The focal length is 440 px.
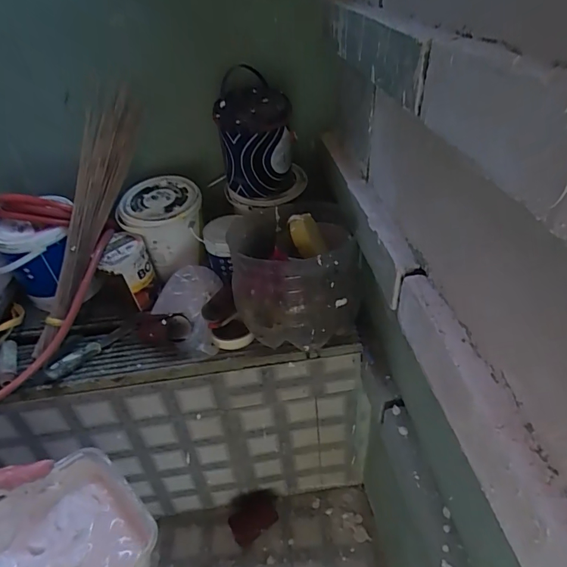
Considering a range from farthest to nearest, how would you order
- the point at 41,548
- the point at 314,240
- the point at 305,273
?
the point at 314,240 > the point at 305,273 > the point at 41,548

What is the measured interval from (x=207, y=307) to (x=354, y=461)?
0.60 m

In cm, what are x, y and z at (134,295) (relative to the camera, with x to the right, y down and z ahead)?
(-31.5, 2.5, 92.4)

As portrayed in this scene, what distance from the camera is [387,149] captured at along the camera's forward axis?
0.65 metres

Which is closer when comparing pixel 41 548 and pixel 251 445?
pixel 41 548

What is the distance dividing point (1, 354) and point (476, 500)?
84.8 cm

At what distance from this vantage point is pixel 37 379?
2.664 feet

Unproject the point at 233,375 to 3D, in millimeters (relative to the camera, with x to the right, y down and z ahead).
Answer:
(-98, 179, 849)

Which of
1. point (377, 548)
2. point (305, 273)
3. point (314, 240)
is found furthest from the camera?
point (377, 548)

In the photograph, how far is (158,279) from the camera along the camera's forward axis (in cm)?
99.5

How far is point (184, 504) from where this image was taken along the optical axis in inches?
43.72

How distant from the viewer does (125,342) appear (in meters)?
0.89

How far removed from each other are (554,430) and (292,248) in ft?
1.78

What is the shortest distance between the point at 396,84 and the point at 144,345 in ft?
2.18

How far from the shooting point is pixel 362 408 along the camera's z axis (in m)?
0.96

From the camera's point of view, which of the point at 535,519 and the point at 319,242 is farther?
the point at 319,242

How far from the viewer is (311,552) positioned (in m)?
1.05

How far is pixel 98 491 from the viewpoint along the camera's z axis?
364 millimetres

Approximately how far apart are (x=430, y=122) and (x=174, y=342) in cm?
60.5

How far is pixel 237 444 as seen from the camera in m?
0.98

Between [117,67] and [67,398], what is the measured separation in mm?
624

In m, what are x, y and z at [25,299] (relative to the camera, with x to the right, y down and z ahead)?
(-0.556, 0.034, 0.944)

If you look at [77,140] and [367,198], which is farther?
[77,140]
